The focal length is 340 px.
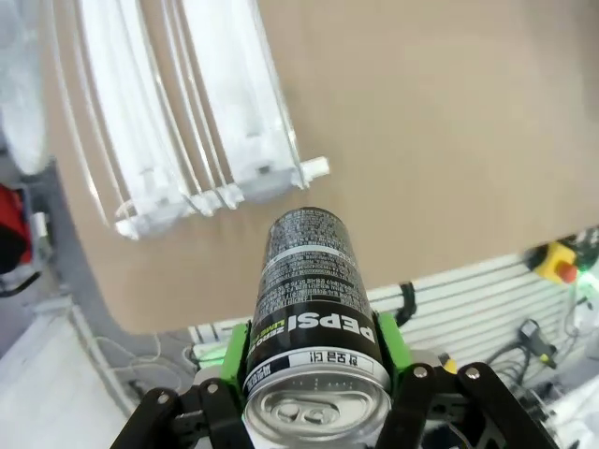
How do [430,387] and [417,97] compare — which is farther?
[417,97]

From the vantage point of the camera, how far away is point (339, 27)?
303mm

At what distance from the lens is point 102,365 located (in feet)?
4.85

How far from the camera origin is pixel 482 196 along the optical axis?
389 millimetres

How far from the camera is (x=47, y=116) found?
0.968 ft

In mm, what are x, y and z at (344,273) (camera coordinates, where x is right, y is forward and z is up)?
(17, 147, -14)

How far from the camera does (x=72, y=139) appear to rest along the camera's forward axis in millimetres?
311

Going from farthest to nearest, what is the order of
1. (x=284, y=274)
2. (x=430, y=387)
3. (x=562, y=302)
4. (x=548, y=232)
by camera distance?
1. (x=562, y=302)
2. (x=548, y=232)
3. (x=284, y=274)
4. (x=430, y=387)

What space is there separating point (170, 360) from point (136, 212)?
1.40 metres

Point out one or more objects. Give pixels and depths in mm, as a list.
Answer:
- can (314,291): 131 mm

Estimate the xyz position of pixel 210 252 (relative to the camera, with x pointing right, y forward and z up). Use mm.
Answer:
(-112, 380, -12)

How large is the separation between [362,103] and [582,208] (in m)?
0.40

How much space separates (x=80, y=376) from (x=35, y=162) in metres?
1.20

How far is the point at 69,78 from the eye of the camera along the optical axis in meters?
0.28

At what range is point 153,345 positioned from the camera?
1.48 m

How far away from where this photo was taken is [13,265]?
1051mm

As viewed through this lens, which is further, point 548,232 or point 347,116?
point 548,232

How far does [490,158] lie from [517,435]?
38.1 centimetres
